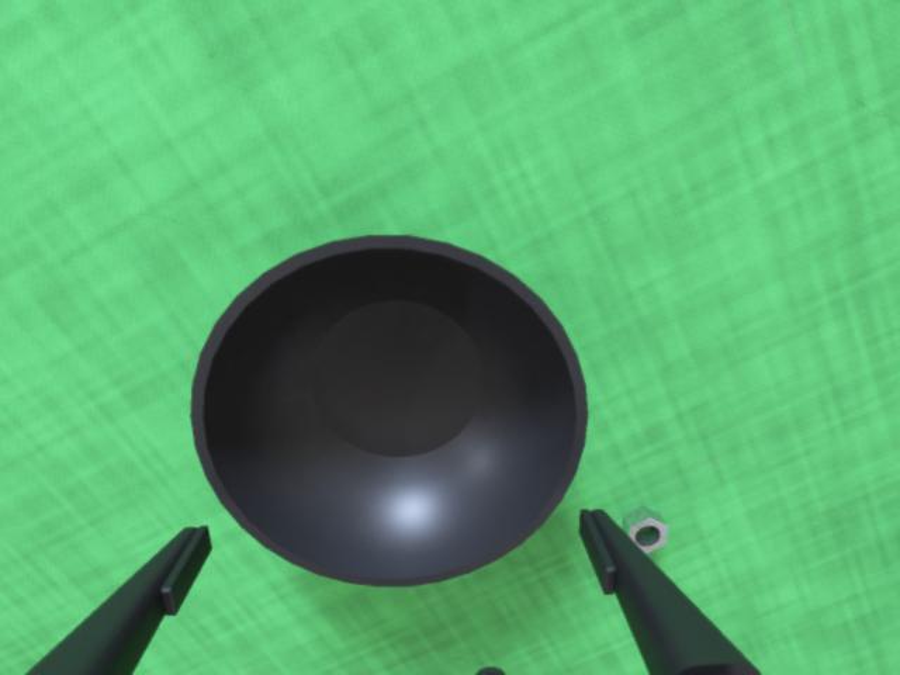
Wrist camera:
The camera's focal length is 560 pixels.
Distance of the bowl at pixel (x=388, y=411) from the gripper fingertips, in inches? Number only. 1.6
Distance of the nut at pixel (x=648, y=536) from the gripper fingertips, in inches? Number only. 4.0
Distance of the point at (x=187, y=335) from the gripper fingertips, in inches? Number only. 3.3
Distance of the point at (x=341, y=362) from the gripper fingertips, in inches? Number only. 2.0
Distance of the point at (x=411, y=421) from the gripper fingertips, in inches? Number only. 1.6
